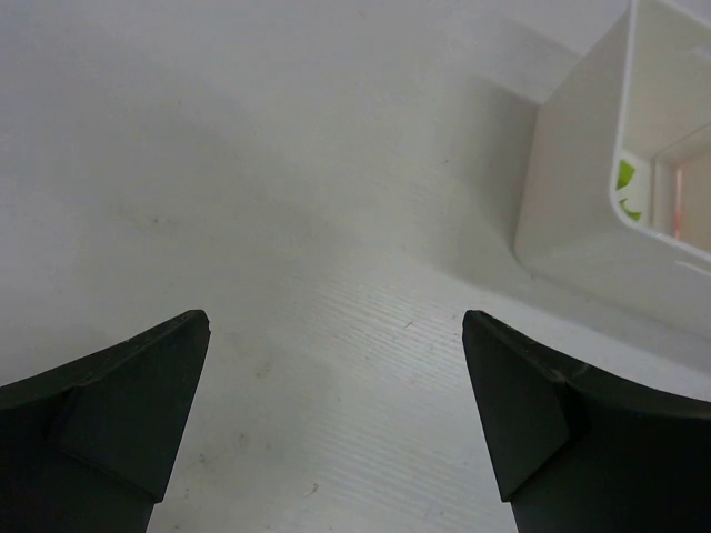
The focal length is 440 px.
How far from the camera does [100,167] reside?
224 mm

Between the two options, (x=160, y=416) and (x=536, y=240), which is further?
(x=536, y=240)

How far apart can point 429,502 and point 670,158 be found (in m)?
0.300

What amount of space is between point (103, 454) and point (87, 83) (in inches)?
8.70

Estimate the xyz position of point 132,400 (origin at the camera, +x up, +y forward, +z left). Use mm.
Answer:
(-30, 100, 52)

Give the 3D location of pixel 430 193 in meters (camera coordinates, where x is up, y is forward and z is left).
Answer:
(0.049, 0.270, -0.045)

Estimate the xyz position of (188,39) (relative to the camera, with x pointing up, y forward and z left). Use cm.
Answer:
(13.7, 25.2, 10.0)

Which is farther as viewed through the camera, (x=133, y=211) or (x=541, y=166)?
(x=541, y=166)

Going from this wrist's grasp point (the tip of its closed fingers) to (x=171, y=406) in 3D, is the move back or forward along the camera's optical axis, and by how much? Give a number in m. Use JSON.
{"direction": "back", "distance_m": 0.029}

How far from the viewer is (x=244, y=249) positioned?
9.19 inches

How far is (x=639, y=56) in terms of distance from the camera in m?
0.255

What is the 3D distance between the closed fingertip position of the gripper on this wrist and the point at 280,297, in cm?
9.1

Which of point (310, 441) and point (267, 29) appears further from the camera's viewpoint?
point (267, 29)

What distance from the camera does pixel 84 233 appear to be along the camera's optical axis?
21.5cm

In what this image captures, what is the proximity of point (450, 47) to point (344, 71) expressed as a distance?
0.083m

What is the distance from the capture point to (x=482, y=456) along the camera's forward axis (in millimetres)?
241

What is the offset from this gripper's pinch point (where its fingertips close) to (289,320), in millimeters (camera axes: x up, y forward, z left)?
(-9, 81, 31)

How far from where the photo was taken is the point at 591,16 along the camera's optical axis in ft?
1.132

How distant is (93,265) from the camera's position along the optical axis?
0.213 meters

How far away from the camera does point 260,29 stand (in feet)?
0.872

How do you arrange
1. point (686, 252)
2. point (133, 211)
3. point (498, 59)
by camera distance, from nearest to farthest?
point (686, 252)
point (133, 211)
point (498, 59)

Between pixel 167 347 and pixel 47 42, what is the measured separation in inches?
8.53

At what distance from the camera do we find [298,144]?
255 mm

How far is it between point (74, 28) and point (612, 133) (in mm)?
286

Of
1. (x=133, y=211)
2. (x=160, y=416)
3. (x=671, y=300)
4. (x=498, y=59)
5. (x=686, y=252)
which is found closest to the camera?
(x=160, y=416)

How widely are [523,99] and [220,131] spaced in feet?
0.689

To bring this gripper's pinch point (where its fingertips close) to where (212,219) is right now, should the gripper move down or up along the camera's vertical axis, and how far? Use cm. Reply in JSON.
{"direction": "up", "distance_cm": 4.5}
